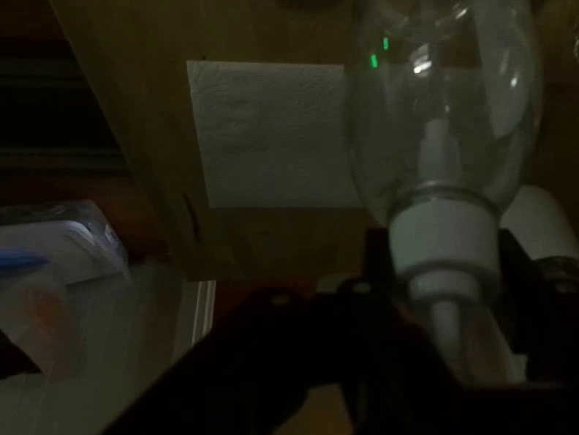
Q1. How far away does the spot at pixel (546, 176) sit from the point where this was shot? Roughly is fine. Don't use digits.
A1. five hundred thirty-five millimetres

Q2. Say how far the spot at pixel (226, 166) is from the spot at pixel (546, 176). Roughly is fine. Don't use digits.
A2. three hundred twenty-five millimetres

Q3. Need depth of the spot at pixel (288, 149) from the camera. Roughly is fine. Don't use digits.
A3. four hundred ninety-five millimetres

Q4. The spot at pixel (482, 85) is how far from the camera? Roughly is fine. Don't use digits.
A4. one hundred fifty-six millimetres

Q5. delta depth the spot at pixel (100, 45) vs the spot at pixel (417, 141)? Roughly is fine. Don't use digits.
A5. two hundred fifty-eight millimetres

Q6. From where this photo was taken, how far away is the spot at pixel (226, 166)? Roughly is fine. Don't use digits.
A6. five hundred thirteen millimetres

